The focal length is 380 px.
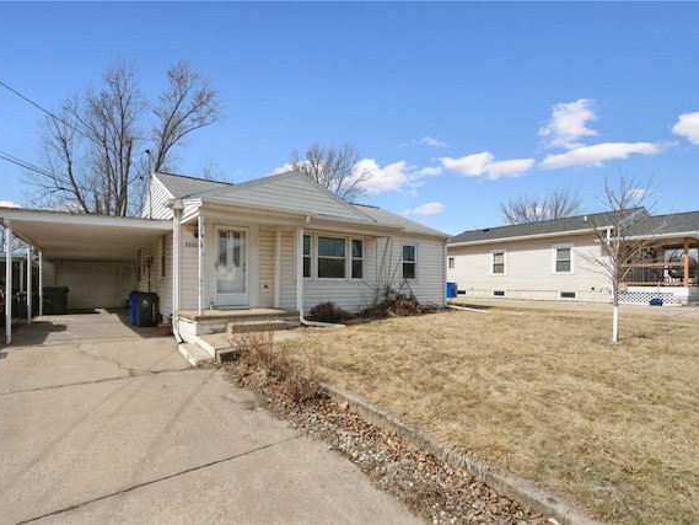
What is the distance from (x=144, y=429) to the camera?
12.0ft

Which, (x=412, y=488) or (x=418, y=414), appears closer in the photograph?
(x=412, y=488)

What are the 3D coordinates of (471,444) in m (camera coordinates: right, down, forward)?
(0.97, 1.47, 3.09)

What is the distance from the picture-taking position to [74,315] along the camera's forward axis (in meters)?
14.0

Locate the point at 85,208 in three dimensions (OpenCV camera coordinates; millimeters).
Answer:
(-17329, -3528, 24315)

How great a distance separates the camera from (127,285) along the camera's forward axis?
18680 millimetres

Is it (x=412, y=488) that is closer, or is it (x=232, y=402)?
(x=412, y=488)

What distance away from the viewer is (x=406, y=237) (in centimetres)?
1377

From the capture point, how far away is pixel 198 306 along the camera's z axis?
8981mm

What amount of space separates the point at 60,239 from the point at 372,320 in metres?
9.56

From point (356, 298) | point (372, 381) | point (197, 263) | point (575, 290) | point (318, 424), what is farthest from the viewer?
point (575, 290)

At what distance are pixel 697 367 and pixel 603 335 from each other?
2.73 meters

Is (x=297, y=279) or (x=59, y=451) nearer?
(x=59, y=451)

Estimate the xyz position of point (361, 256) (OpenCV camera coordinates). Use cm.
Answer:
(38, -19, 1224)

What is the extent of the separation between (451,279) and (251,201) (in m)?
18.0

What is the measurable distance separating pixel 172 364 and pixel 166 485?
4.00 meters

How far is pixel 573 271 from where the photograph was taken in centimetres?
1903

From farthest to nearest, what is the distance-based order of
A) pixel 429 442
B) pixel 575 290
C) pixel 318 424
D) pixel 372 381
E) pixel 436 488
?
1. pixel 575 290
2. pixel 372 381
3. pixel 318 424
4. pixel 429 442
5. pixel 436 488

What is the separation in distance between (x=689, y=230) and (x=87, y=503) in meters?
21.2

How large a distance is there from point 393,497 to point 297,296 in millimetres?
7283

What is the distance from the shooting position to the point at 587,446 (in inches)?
122

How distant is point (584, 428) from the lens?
135 inches

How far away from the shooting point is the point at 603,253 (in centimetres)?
1624
